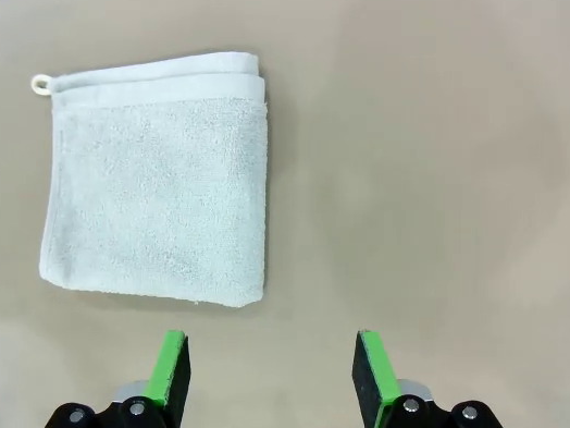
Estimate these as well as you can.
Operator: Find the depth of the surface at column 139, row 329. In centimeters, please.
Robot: 31.5 cm or so.
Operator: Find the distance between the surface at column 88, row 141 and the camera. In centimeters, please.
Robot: Somewhere near 29.4 cm.
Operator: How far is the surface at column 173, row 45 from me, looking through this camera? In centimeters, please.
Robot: Depth: 28.2 cm.
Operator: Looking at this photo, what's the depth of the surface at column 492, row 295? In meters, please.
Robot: The camera is 0.292 m from the surface at column 492, row 295.
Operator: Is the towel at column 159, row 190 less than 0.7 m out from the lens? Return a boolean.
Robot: true
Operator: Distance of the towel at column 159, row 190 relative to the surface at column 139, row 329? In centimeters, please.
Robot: My estimate is 12.4 cm.
